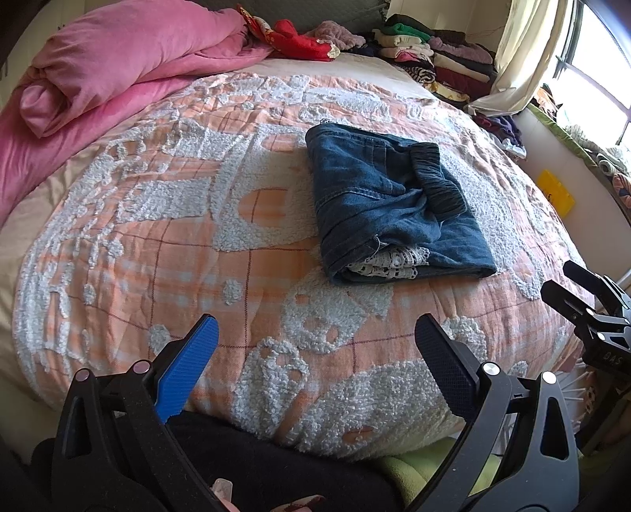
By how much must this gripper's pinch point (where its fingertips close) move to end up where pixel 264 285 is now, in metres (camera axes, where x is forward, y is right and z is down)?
(0.047, -0.037, -0.009)

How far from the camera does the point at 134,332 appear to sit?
5.56 inches

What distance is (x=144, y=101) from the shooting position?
0.379 metres

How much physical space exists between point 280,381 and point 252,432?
0.051 meters

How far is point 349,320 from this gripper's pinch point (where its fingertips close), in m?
0.056

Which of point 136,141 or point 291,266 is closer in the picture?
point 291,266

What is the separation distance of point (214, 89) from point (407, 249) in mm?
495

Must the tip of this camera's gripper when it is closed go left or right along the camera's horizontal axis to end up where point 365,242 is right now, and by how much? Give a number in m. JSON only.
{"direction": "right", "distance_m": 0.032}

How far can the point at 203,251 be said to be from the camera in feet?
0.603

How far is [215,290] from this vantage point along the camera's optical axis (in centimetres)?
16.9

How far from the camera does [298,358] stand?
158 mm

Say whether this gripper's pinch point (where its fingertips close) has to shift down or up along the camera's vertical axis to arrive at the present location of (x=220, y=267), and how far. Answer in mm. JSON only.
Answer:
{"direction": "up", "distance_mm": 22}

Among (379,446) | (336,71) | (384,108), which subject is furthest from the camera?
(336,71)

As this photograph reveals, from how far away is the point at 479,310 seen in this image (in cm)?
19.5

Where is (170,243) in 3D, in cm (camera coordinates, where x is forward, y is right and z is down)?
(18.2, -12.4, -0.7)

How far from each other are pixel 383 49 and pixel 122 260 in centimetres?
196.3

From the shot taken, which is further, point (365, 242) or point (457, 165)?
point (457, 165)

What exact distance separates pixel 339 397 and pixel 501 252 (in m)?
0.257

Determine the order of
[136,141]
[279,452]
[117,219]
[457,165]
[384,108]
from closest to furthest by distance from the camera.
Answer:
[279,452], [117,219], [136,141], [457,165], [384,108]

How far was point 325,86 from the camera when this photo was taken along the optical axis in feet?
1.647

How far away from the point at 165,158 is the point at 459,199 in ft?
1.094

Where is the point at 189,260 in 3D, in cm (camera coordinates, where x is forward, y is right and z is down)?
(17.7, -10.1, 0.8)

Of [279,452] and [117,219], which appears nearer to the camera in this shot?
[279,452]

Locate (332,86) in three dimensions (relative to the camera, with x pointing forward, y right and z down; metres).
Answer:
(0.508, 0.044, -0.413)

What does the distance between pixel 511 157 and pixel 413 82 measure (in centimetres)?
82.9

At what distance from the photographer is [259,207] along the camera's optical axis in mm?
220

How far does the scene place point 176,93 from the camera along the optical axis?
43.6 cm
